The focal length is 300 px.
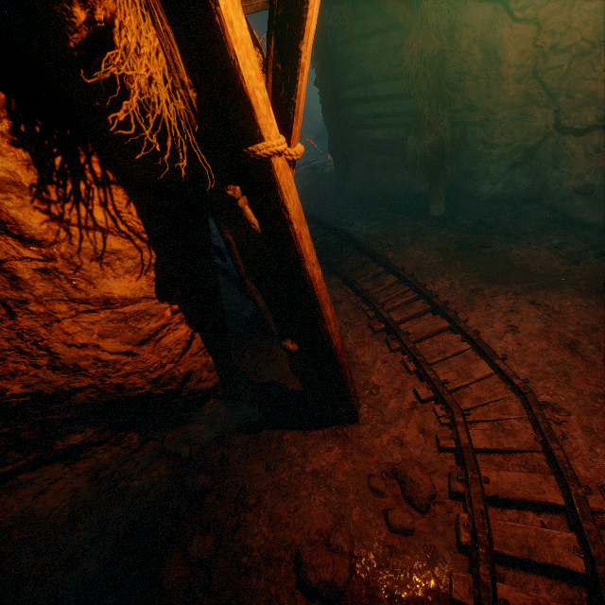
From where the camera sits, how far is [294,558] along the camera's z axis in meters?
2.61

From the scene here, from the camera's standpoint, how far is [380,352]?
4.11 meters

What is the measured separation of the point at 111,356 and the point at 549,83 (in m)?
6.35

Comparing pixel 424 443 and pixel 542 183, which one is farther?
pixel 542 183

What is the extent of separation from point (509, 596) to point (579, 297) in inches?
129

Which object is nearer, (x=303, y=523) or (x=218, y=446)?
(x=303, y=523)

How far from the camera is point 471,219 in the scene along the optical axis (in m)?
5.84

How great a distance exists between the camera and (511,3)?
3.83 m

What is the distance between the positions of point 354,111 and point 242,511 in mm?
7451

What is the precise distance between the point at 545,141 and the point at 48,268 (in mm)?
6639

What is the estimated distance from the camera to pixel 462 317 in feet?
13.3

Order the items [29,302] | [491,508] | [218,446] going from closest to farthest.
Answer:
[29,302] → [491,508] → [218,446]

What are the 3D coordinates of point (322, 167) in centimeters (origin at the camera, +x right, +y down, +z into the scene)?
(67, -446, 1002)

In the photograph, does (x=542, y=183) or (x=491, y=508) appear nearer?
(x=491, y=508)

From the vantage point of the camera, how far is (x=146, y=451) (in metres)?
3.12

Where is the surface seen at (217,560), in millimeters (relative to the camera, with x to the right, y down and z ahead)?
(-771, 2348, 2758)

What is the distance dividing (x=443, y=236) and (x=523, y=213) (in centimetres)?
147

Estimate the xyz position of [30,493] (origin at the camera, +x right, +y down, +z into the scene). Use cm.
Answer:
(-222, 156, 247)

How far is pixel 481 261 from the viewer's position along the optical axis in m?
4.96

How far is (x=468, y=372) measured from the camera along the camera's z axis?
345cm

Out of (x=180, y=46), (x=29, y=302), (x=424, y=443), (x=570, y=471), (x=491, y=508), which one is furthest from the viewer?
(x=424, y=443)

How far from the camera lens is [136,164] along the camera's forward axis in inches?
69.6

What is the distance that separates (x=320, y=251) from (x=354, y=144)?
316 centimetres
